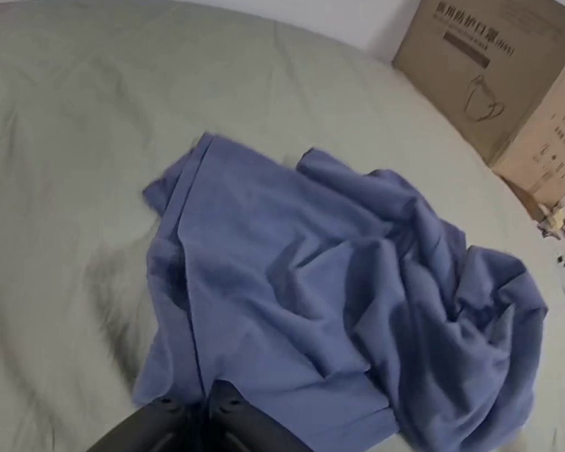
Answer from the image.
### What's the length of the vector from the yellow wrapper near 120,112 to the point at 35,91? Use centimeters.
No yellow wrapper in view

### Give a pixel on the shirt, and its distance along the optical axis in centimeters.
330,283, 23.0cm

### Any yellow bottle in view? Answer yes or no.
No

